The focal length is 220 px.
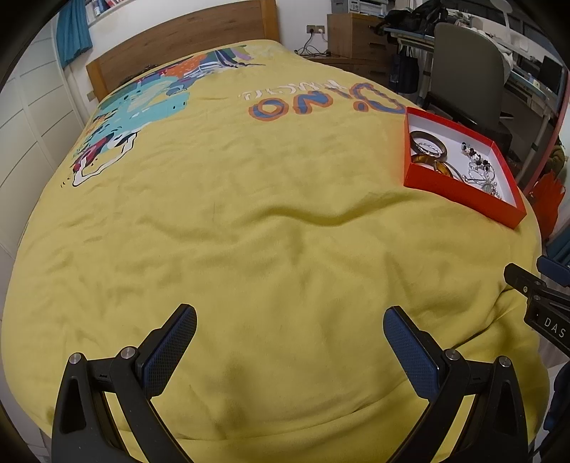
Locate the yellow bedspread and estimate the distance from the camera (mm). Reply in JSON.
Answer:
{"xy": [249, 221], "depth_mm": 219}

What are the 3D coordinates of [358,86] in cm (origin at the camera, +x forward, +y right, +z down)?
(47.5, 19.2, -43.7)

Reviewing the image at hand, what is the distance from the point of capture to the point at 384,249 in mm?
175

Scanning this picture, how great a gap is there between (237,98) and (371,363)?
0.576m

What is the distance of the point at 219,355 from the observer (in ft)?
0.485

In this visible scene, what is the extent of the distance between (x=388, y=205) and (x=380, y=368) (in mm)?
169

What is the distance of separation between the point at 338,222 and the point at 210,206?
14.4 cm

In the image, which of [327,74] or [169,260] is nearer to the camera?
[169,260]

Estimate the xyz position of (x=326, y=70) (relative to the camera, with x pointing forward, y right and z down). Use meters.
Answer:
(0.616, 0.136, -0.635)

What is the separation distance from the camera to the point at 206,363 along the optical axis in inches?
5.71

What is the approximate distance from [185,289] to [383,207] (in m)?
0.220

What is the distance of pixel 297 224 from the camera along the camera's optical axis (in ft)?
0.720

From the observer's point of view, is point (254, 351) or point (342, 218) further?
point (342, 218)

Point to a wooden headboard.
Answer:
[178,43]

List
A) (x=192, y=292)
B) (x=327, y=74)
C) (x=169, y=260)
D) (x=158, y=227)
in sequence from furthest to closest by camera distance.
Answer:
(x=327, y=74) > (x=158, y=227) > (x=169, y=260) > (x=192, y=292)

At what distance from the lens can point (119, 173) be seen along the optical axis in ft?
1.028

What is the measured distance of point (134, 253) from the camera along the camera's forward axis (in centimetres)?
21.2

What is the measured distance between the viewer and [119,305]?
17.9cm

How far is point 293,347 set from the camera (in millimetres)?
149
